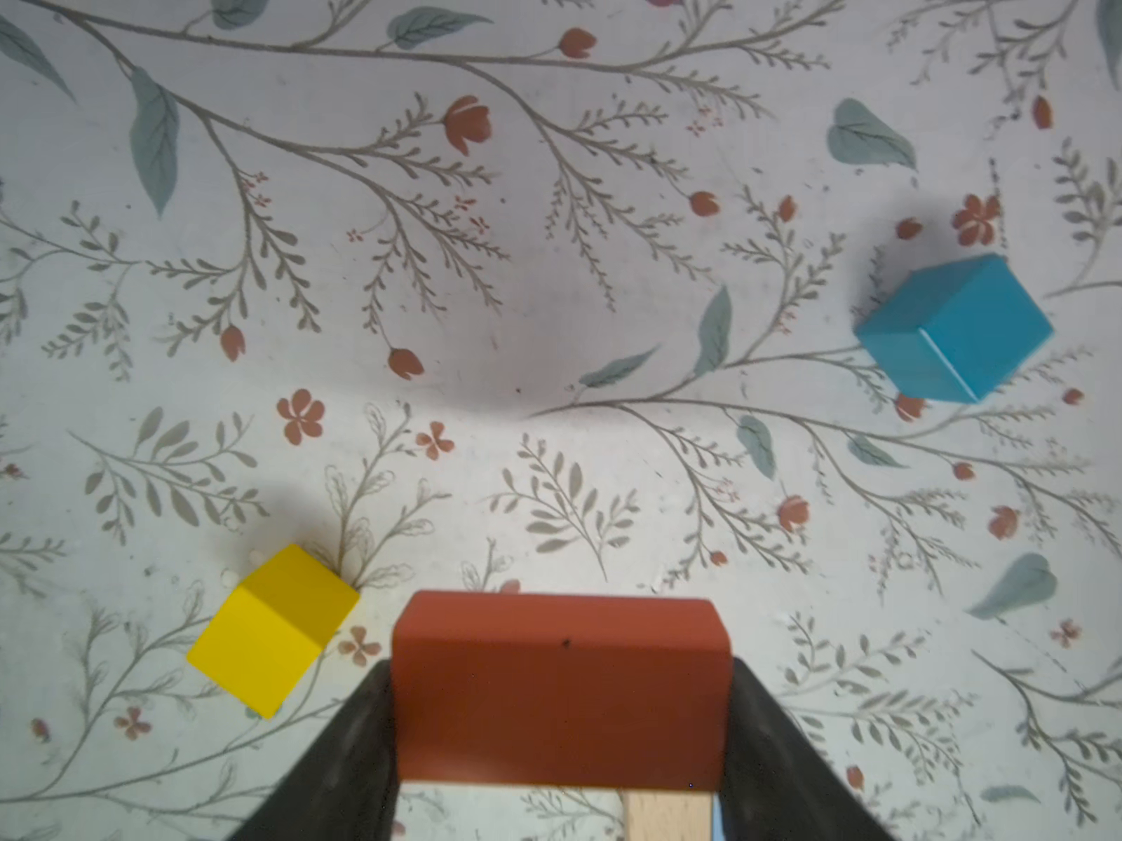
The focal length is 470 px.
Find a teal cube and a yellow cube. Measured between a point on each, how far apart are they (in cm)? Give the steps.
Teal cube: pixel (959, 325), depth: about 13.4 cm
Yellow cube: pixel (271, 628), depth: about 13.9 cm
Gap across the image: about 21.4 cm
Depth gap = 13.9 - 13.4 = 0.5 cm
Total distance = sqrt(gap across the image^2 + depth gap^2) = sqrt(21.4^2 + 0.5^2) = 21.4 cm
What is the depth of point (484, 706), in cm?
8.4
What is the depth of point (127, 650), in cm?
17.0
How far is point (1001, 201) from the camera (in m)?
0.159
